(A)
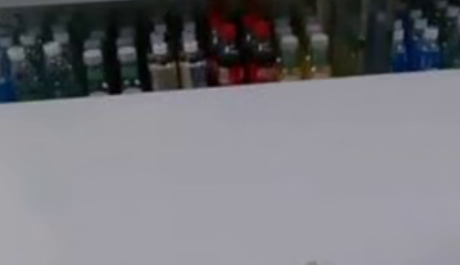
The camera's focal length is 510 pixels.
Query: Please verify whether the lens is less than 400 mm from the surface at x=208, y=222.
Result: Yes
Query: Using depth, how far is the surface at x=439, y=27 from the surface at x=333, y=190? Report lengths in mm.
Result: 1068
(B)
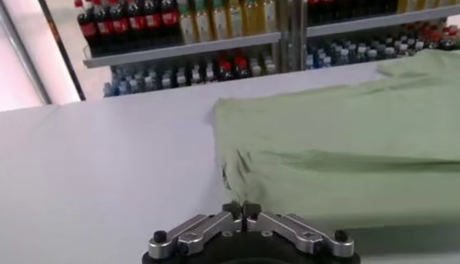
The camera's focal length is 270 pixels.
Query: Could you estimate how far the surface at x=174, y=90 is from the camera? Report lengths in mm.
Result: 571
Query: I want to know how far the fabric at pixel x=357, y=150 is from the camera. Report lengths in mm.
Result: 335
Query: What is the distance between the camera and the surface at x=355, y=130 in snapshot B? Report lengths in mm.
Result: 376
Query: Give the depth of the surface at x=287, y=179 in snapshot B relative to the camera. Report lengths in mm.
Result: 293
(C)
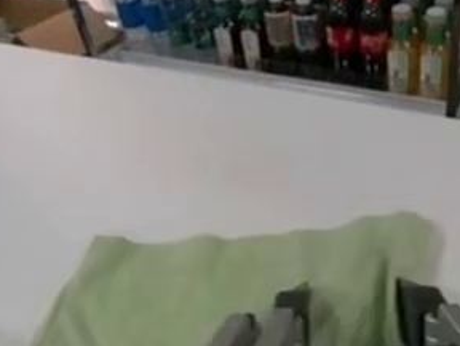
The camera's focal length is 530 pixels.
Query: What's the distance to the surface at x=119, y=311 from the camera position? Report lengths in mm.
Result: 250
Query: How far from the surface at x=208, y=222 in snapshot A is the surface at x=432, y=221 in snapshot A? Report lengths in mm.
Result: 129
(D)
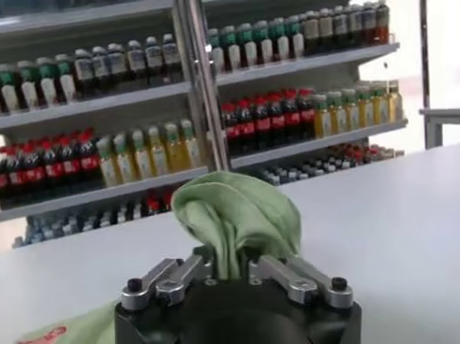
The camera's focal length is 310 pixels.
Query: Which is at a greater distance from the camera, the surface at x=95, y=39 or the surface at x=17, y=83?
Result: surface at x=95, y=39
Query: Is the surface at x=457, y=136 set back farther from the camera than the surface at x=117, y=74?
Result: Yes
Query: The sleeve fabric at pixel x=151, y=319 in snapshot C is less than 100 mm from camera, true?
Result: No
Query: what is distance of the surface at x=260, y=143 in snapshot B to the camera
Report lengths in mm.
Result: 372
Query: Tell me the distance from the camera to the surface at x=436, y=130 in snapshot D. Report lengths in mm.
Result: 1345
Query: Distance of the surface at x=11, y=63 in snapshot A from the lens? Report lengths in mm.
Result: 1114
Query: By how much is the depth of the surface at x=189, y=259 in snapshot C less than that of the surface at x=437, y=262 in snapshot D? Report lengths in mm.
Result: 61
